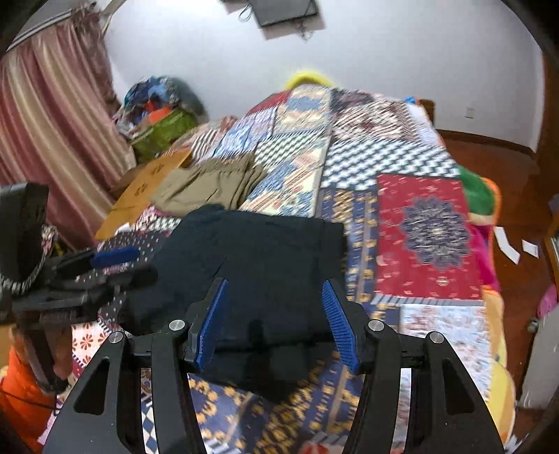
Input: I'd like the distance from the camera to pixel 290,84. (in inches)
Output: 49.8
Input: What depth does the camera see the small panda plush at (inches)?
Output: No small panda plush in view.
